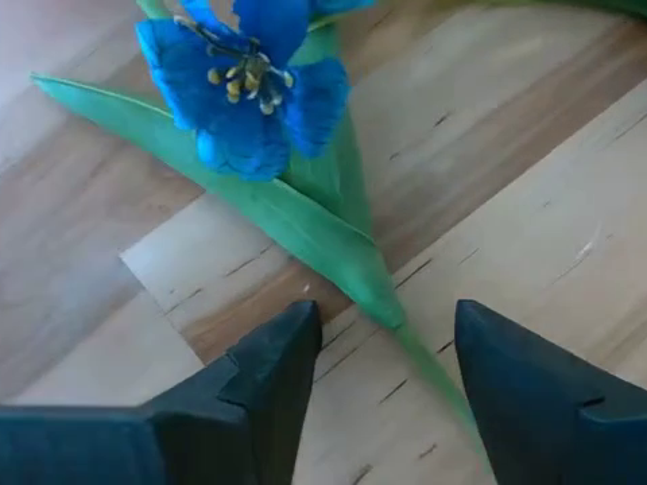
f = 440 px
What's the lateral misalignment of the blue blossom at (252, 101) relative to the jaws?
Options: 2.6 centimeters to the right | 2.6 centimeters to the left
2.6 centimeters to the left
